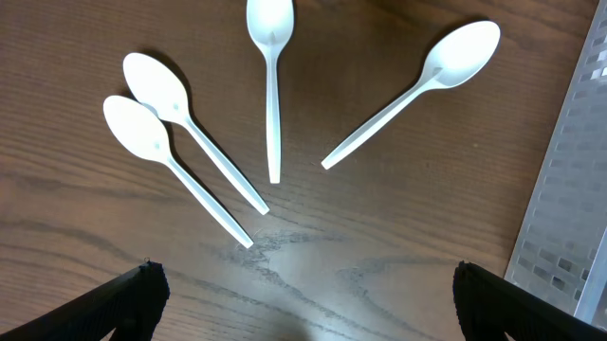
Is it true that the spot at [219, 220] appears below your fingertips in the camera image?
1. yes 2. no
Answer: 2
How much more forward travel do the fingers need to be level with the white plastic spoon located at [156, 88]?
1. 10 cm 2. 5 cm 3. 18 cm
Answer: 3
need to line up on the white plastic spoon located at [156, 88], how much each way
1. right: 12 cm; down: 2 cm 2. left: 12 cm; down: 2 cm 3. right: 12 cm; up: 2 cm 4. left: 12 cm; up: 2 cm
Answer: 4
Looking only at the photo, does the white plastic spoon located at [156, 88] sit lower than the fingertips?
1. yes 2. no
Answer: 2
